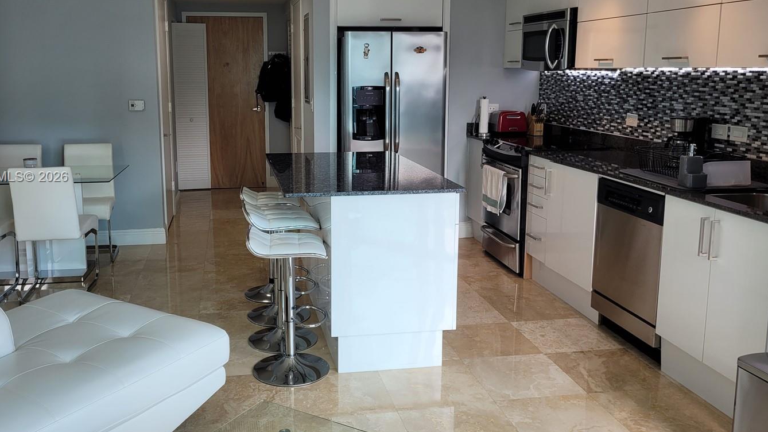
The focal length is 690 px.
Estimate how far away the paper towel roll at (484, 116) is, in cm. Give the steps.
Edges: (484, 96), (483, 137)
Real size ≈ 33.1 cm
Size in the image = √((484 - 483)² + (137 - 96)²) = 41 px
Distance = focal length × real size / size in the image = 690 × 33.1 / 41 = 557.0 cm
